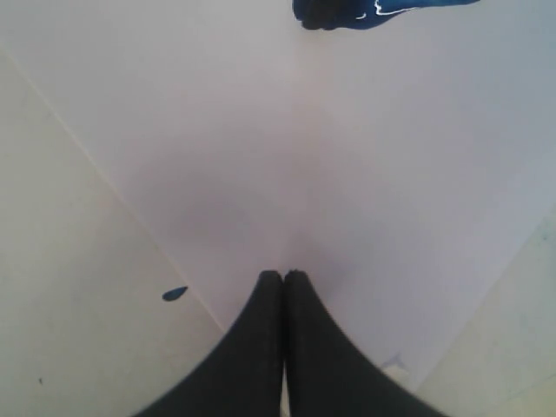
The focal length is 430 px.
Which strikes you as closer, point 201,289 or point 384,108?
point 201,289

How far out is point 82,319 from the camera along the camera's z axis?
115 mm

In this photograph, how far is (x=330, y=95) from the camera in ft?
0.53

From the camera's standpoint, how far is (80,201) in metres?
0.12

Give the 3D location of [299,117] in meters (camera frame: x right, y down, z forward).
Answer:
(0.008, -0.026, 0.154)

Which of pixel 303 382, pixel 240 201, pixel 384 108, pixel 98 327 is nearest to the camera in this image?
pixel 303 382

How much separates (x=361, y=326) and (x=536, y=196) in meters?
0.10

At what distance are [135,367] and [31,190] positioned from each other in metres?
0.06

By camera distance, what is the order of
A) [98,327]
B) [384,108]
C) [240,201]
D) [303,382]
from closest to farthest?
[303,382] < [98,327] < [240,201] < [384,108]

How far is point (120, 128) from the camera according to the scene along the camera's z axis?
13.2 cm

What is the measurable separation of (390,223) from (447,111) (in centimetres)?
5.9

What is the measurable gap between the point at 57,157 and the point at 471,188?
148 millimetres

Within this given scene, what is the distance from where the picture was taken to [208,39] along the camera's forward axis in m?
0.15

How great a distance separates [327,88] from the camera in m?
0.16

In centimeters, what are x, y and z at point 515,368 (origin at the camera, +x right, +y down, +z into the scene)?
(8.4, 6.3, 15.2)

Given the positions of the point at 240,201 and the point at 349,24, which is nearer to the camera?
the point at 240,201

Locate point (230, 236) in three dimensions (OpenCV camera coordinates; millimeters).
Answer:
(-14, 15, 134)

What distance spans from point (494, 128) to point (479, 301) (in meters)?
0.07

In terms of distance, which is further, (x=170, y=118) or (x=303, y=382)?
(x=170, y=118)

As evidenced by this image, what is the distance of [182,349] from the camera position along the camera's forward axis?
0.12m

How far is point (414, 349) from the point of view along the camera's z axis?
143 millimetres

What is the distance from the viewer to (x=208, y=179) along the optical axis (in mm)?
137
